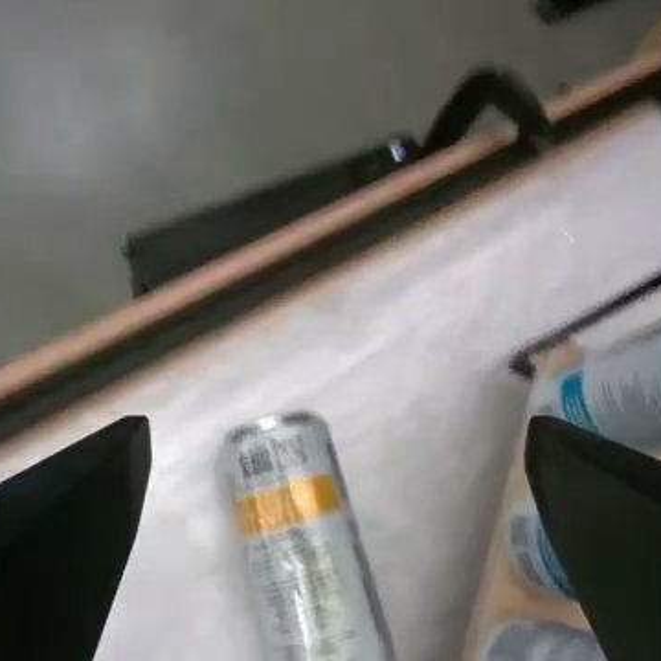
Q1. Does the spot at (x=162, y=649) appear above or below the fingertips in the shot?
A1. Below.

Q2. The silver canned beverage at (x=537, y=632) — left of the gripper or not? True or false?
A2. False.

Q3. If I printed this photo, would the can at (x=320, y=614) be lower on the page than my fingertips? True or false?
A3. True.

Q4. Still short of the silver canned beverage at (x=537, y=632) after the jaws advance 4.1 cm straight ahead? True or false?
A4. True.

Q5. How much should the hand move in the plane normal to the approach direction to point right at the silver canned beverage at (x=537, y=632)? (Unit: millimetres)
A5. right 101, down 152

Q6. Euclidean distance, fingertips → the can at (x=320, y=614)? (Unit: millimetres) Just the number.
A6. 186

